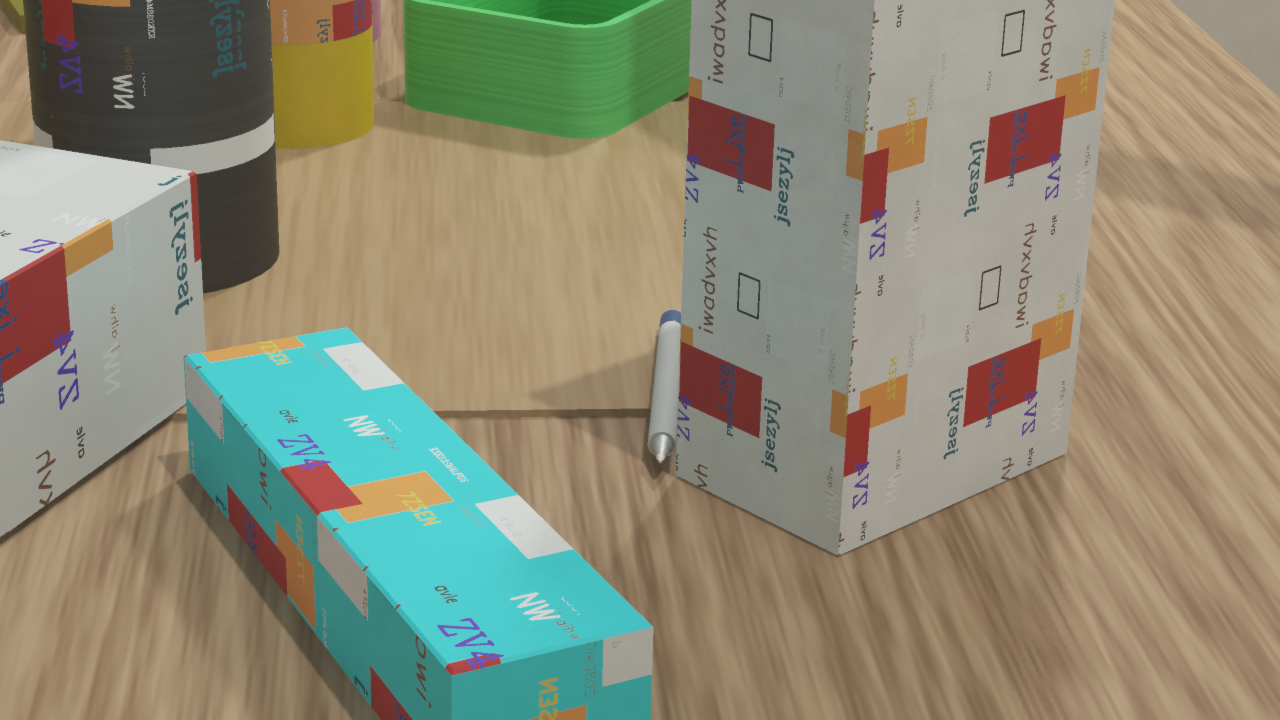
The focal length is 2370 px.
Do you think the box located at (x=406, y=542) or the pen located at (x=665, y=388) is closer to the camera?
The box.
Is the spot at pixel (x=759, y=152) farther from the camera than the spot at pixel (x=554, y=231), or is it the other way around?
The spot at pixel (x=554, y=231).
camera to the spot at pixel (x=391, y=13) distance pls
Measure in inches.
42.1 inches.
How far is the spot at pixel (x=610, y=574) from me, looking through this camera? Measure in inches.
23.4 inches.
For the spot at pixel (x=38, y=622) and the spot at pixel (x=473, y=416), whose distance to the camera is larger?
The spot at pixel (x=473, y=416).
